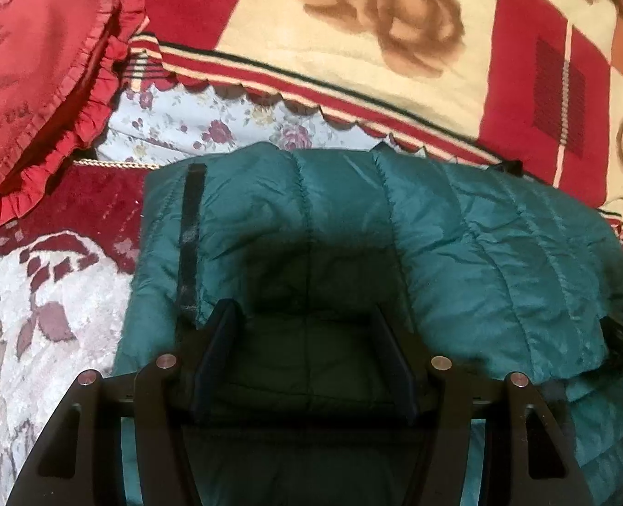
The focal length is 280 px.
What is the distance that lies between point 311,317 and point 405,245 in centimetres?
5.5

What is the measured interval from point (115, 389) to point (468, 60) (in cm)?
35.8

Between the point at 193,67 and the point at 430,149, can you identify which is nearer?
the point at 193,67

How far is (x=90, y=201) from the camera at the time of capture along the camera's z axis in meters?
0.222

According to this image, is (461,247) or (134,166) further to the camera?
(134,166)

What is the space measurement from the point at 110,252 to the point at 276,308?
0.173 meters

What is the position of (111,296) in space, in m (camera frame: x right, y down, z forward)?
(-0.138, 0.032, 0.160)

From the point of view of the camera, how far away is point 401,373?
7.7cm

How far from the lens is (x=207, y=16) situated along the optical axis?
0.188 meters

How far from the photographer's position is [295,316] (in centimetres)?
11.3

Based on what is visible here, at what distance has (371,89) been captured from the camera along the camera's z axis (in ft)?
0.739

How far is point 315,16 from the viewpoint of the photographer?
0.200 metres

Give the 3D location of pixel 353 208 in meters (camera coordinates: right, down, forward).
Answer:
(0.019, -0.020, 0.125)

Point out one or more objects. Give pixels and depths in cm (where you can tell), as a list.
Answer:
- flowered bedspread (7, 308)
- green quilted jacket (398, 235): 12.9 cm
- dark strap (189, 235)
- red heart pillow (21, 78)

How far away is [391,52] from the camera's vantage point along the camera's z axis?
0.212 meters

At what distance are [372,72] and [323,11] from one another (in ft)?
0.264

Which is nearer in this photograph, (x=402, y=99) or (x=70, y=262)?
(x=70, y=262)

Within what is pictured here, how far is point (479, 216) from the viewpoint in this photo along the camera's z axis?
13.9cm
